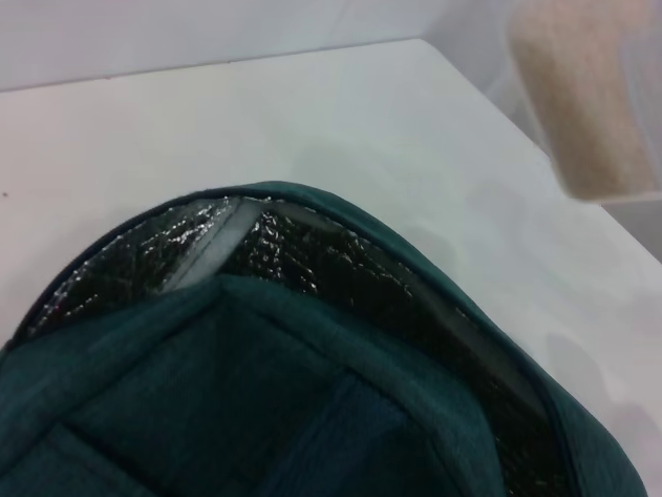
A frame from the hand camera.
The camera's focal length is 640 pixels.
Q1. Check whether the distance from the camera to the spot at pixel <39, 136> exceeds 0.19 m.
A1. yes

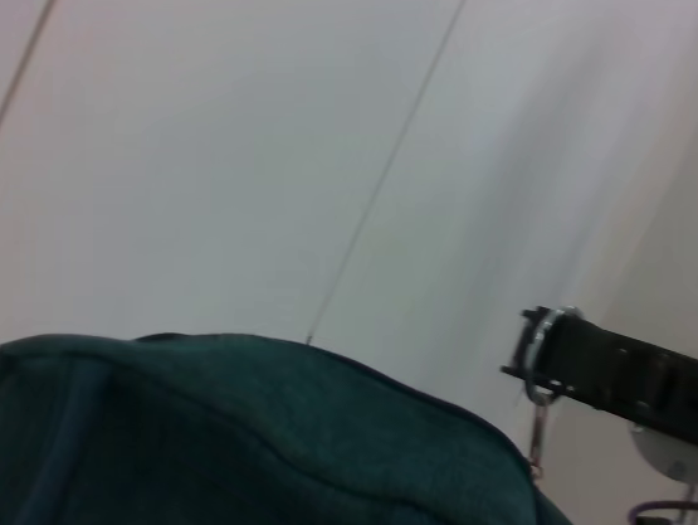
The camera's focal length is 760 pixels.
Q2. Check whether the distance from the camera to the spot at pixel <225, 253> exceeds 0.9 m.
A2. no

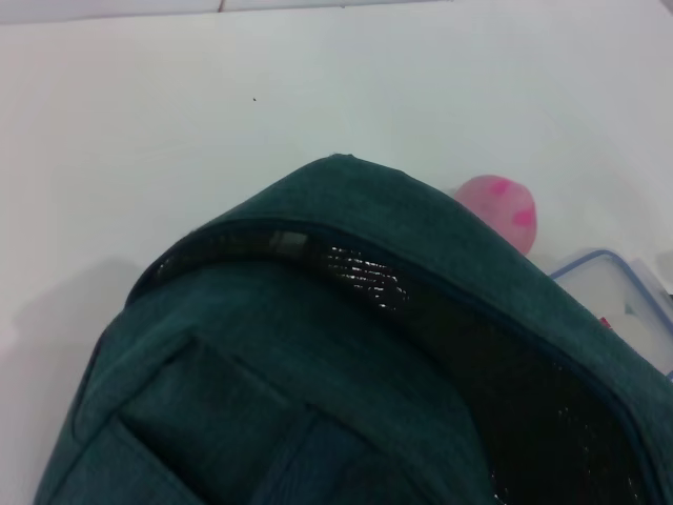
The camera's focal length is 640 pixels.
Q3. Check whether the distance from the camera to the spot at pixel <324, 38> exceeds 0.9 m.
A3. no

